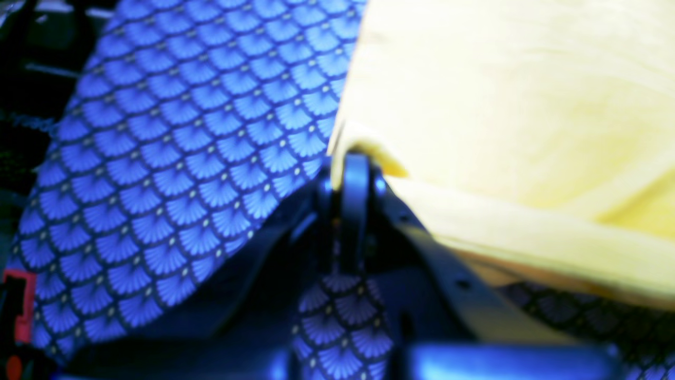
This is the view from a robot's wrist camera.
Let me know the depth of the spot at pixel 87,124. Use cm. 24cm.
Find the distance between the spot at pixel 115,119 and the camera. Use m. 0.24m.
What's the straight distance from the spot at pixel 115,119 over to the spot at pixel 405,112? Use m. 0.25m.
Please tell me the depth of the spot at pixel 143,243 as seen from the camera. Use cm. 22cm.
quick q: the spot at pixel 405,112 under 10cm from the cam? Nope.
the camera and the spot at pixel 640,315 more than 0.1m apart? Yep.
